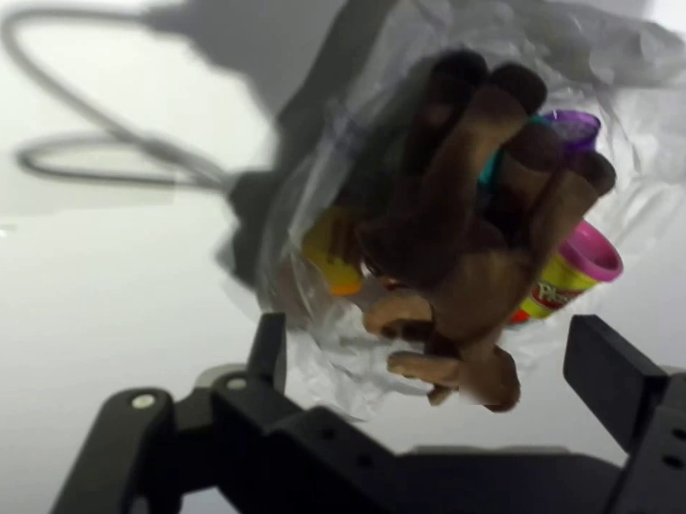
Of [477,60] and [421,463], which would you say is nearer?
[421,463]

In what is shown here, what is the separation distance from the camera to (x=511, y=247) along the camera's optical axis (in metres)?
0.258

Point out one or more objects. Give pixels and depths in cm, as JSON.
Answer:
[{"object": "pink-lidded Play-Doh tub", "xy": [584, 257], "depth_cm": 31.9}]

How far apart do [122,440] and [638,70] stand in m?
0.356

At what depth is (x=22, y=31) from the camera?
272 millimetres

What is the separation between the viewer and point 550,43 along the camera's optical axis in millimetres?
306

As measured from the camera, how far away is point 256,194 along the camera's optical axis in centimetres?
35.2

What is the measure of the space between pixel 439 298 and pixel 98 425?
18.7 centimetres

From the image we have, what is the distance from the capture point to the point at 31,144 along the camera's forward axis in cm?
30.4

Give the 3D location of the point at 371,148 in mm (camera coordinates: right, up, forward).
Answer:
(16, 63, 307)

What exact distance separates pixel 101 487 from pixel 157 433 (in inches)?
0.60

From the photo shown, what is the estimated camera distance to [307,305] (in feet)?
1.175

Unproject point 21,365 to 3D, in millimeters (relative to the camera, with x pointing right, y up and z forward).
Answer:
(-245, -83, 393)

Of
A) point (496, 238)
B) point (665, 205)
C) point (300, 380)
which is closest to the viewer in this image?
point (496, 238)

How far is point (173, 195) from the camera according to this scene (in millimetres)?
340

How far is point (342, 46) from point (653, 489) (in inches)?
11.20

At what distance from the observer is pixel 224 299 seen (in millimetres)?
395

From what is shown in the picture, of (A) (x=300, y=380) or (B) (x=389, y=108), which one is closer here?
(B) (x=389, y=108)
